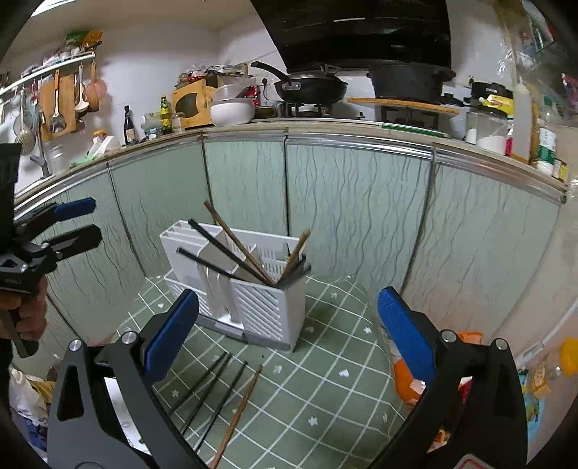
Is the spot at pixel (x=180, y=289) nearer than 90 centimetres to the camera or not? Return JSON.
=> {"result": true}
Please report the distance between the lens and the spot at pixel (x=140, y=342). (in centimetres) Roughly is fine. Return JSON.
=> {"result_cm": 6}
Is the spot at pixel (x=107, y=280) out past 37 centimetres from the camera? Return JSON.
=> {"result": true}
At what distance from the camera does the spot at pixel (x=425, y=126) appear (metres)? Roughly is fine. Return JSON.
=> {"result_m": 0.65}
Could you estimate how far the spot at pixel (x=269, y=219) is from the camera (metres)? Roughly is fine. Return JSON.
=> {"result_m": 0.86}
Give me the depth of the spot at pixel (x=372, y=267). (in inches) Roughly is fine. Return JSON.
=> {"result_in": 27}
